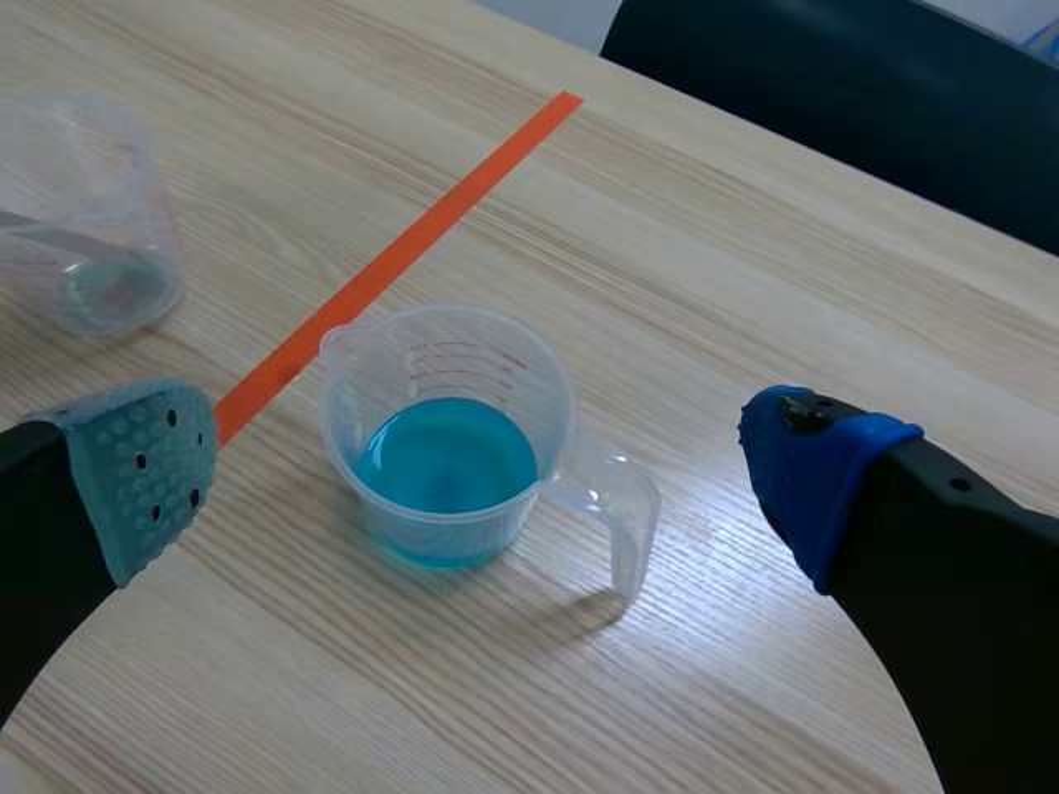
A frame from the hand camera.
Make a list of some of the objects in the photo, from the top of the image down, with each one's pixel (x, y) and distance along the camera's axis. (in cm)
- black chair: [914, 96], 48.9 cm
- clear plastic cup: [90, 243], 27.7 cm
- orange tape strip: [295, 353], 34.6 cm
- clear plastic measuring cup: [374, 369], 26.5 cm

